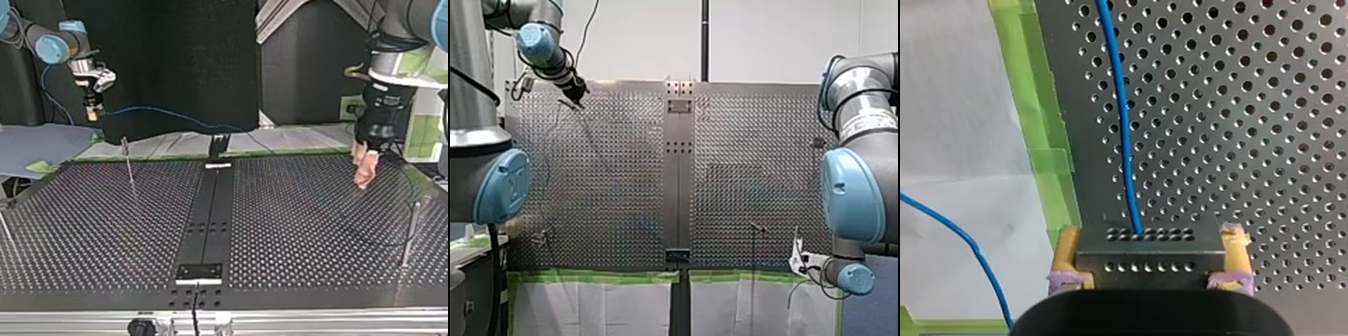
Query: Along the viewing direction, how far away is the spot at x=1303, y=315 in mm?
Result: Roughly 424 mm.
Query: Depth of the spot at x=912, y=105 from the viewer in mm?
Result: Roughly 429 mm.
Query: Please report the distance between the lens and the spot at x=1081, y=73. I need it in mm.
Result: Roughly 368 mm.
